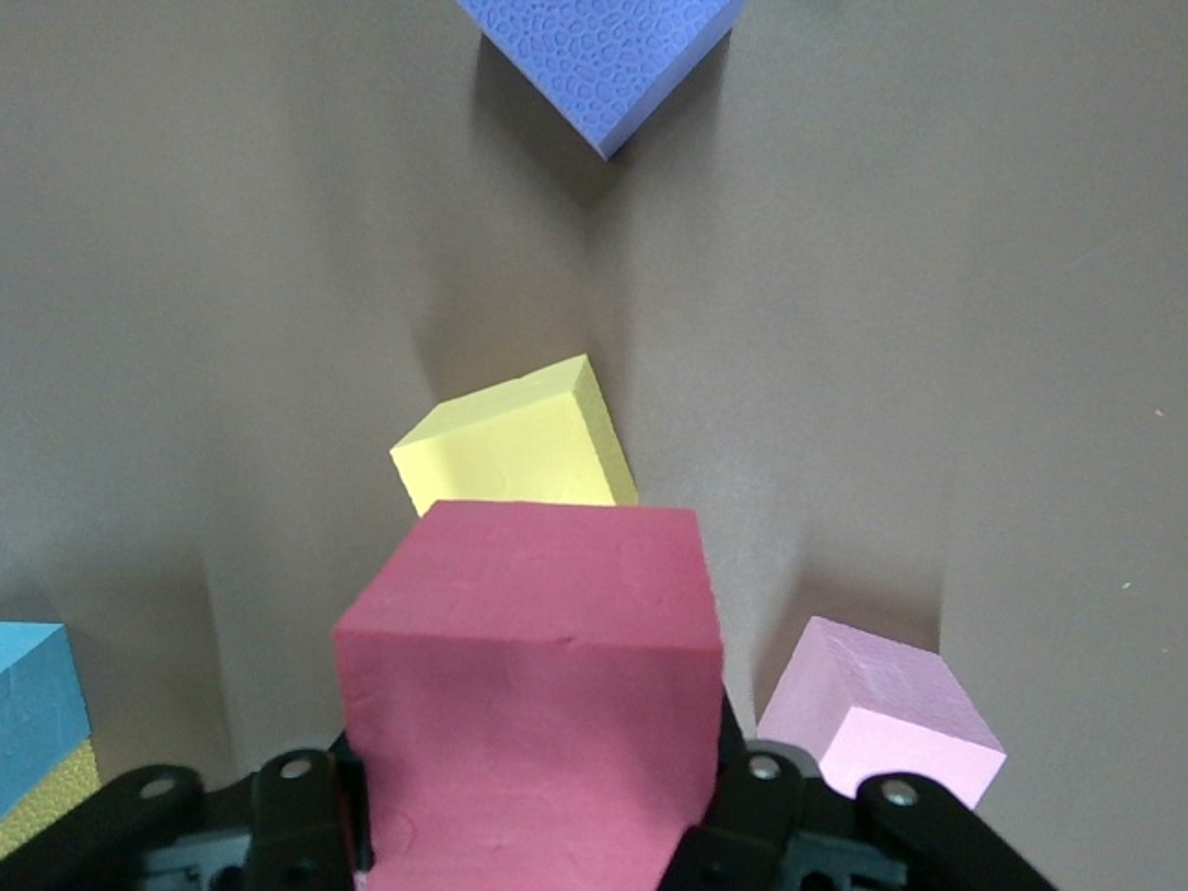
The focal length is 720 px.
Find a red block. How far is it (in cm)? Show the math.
Position in the image: (529, 654)
Edge pixels: (344, 696), (719, 696)
Size in pixels = 719 - 344 = 375 px
True size ≈ 6.0 cm
Distance = focal length × true size / size in pixels = 720 × 6.0 / 375 = 11.5 cm
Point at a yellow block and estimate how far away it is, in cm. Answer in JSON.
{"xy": [529, 437], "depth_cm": 22.2}
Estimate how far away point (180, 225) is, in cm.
26.6
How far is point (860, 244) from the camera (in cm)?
25.6
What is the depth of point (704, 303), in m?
0.266
